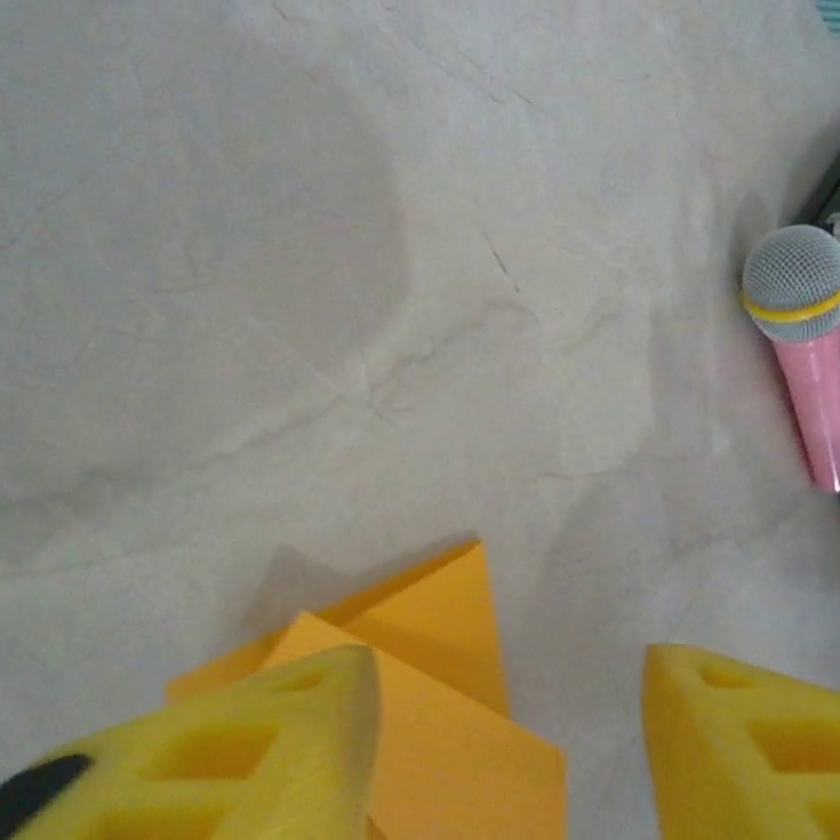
Of the pink microphone and the smooth orange-yellow paper at column 461, row 770, the one closer to the gripper's fingertips is the smooth orange-yellow paper.
